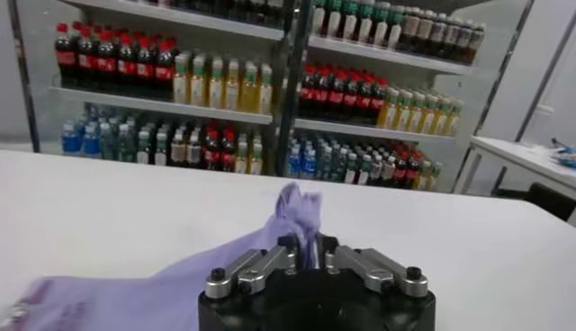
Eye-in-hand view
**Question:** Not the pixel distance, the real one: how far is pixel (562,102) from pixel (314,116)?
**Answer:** 7.3 ft

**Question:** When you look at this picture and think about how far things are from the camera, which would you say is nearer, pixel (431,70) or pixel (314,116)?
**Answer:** Pixel (314,116)

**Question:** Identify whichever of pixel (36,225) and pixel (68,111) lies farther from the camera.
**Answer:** Pixel (68,111)

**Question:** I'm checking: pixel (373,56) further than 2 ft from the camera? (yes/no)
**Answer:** Yes

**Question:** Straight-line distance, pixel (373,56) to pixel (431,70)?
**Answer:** 2.1 ft

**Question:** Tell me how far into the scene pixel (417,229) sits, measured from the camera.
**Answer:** 1.7 ft

